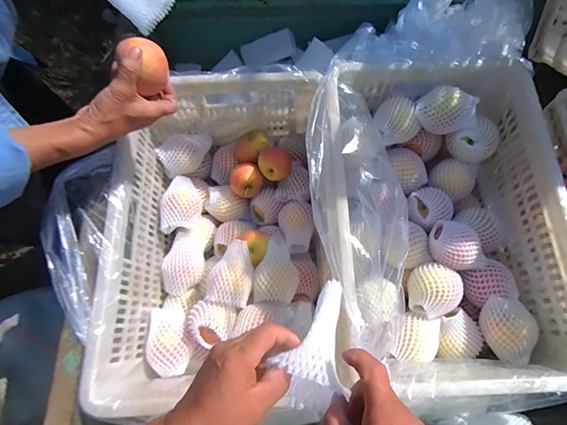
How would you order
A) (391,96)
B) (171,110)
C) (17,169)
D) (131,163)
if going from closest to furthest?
(17,169) < (171,110) < (131,163) < (391,96)

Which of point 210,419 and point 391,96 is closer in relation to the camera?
point 210,419

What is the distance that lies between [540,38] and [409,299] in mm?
567

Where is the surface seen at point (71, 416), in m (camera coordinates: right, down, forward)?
(-0.276, 0.266, 0.484)

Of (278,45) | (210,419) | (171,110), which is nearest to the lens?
(210,419)

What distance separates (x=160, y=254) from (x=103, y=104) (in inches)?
13.66

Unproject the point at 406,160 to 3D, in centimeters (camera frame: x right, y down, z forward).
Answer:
(25.0, -10.7, 69.4)

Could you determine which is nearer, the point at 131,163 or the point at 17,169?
the point at 17,169

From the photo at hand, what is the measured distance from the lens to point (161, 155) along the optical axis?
706 mm

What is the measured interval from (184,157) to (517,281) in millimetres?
685

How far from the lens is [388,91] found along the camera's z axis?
2.174 ft

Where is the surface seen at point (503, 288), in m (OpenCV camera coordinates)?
(0.391, 0.133, 0.609)

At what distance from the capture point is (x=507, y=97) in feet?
2.082

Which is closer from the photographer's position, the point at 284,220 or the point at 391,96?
the point at 391,96

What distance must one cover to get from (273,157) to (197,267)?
0.267 m

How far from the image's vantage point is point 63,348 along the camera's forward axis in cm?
51.2

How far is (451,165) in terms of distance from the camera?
0.706 metres

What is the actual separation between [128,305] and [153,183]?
0.777ft

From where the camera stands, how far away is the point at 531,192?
58.9cm

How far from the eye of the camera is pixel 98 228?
56.0 cm

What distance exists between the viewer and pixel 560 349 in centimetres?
54.0

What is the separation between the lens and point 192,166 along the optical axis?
75.2 centimetres

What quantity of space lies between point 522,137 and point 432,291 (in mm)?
321
